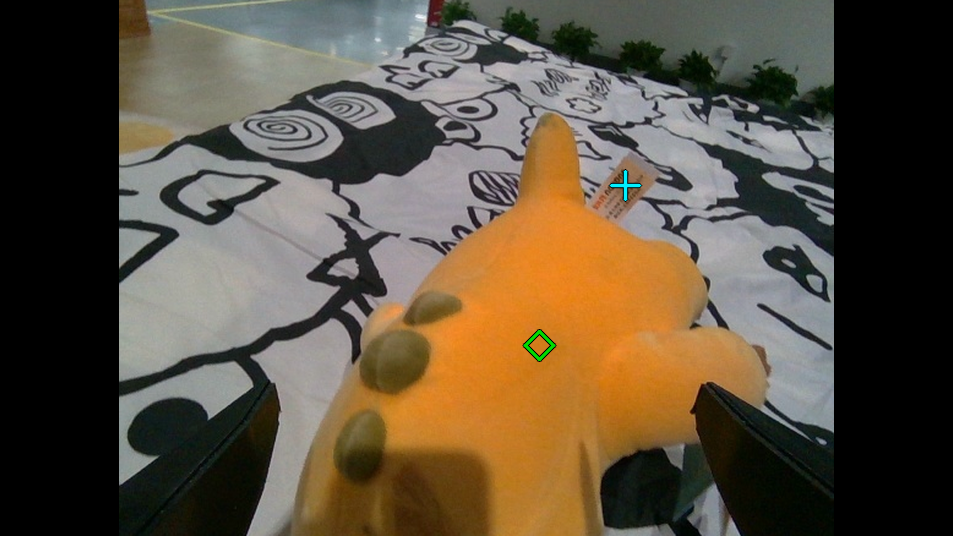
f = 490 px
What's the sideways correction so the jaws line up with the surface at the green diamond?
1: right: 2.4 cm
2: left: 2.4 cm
1

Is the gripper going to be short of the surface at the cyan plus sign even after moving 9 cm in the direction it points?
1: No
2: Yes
2

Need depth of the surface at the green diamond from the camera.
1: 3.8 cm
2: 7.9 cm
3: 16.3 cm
3

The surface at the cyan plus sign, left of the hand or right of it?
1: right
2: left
1

